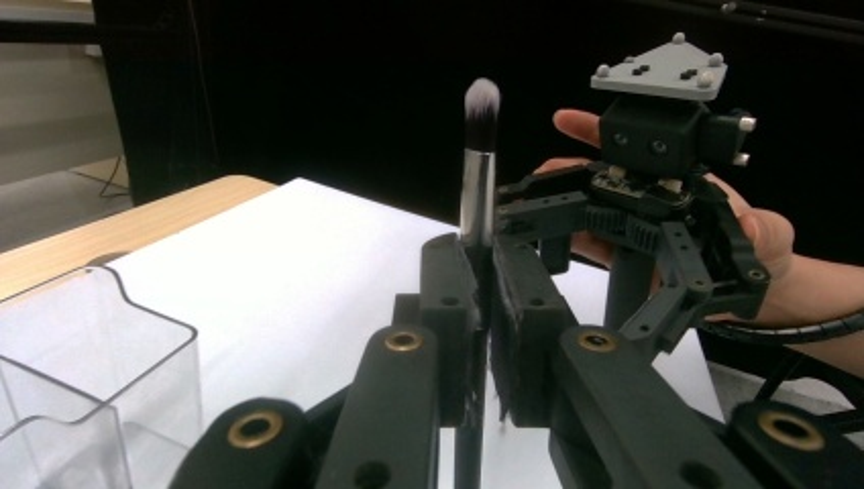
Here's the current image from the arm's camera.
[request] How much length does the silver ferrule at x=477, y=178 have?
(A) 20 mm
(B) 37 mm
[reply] A
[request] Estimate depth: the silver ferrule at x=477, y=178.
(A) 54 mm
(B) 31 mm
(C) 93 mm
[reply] C
